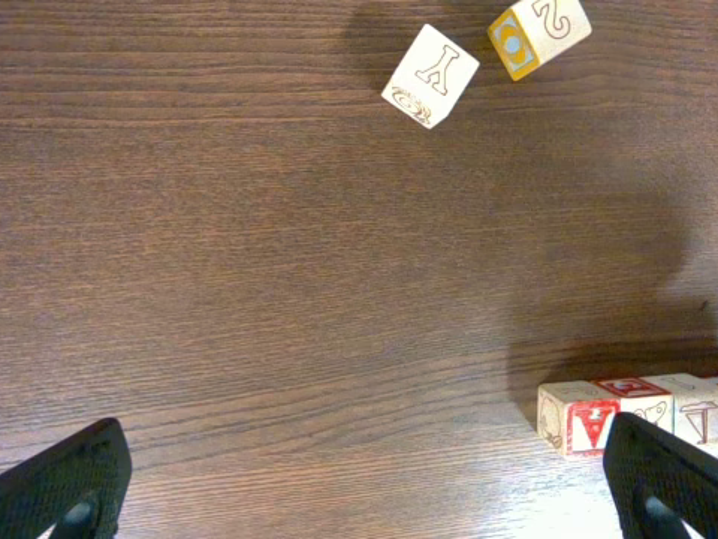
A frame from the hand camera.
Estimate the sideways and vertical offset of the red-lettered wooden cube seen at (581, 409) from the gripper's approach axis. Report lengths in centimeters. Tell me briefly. Move 10.5 cm right and 9.6 cm down.
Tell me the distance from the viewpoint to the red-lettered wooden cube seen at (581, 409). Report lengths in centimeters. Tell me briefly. Its depth is about 24.0 cm.
